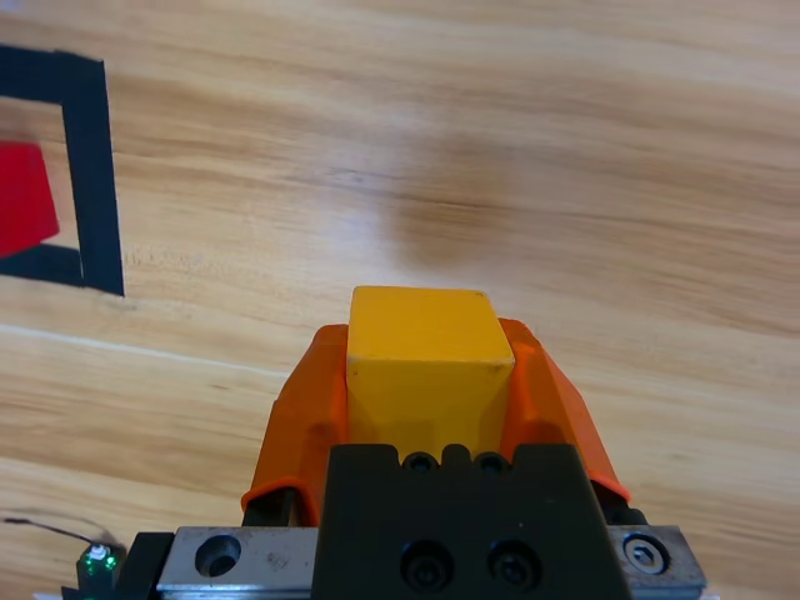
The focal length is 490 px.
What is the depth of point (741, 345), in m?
0.218
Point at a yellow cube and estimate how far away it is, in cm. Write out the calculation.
Location: (429, 350)
Edge pixels: (348, 370), (509, 377)
Size in pixels = sqrt((509 - 348)**2 + (377 - 370)**2) = 161 px
Real size ~ 3.8 cm
Depth = focal length * real size / size in pixels = 490 * 3.8 / 161 = 11.6 cm
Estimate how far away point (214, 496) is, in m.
0.284
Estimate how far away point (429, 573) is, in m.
0.067
